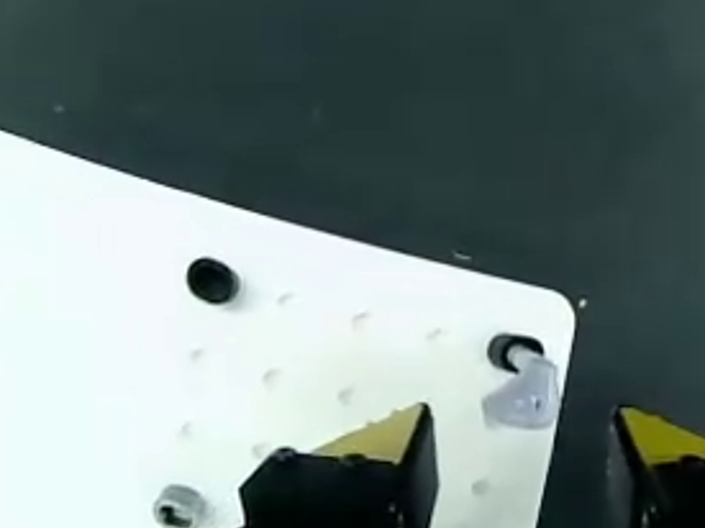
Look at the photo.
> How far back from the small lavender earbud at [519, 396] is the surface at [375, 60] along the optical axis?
The surface at [375, 60] sits 44 millimetres further back.
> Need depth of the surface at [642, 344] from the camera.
I'd estimate 157 millimetres.
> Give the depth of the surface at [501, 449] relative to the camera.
142 millimetres or so.
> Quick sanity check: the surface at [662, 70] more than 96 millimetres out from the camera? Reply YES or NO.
YES
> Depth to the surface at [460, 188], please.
155 millimetres.
